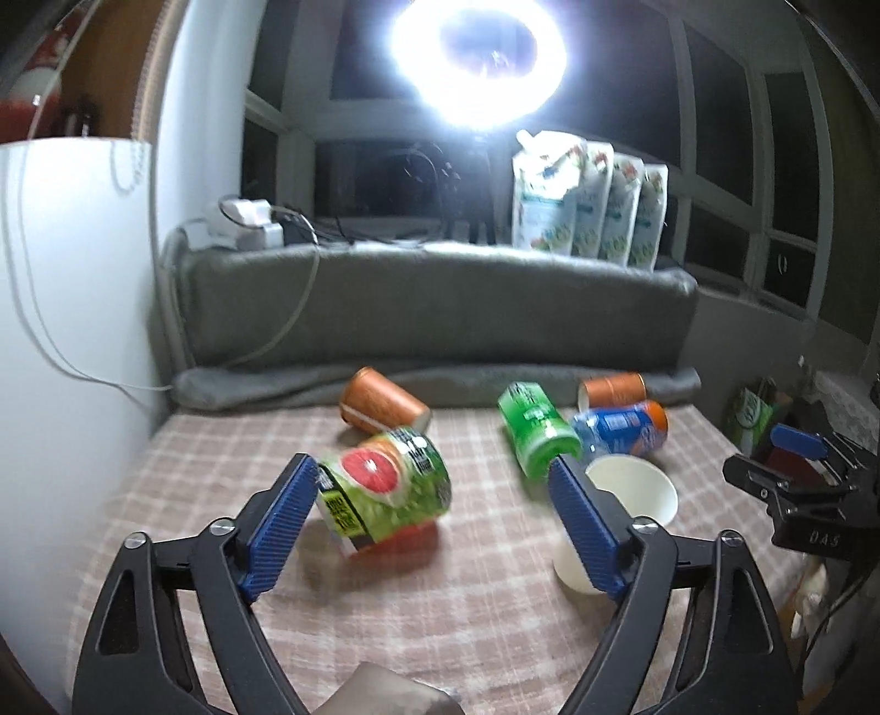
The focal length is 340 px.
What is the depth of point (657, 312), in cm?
45.5
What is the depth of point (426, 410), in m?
0.357
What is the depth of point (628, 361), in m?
0.491
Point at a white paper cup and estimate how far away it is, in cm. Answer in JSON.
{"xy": [646, 493], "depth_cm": 20.3}
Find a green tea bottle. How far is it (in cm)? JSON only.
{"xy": [542, 435], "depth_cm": 30.4}
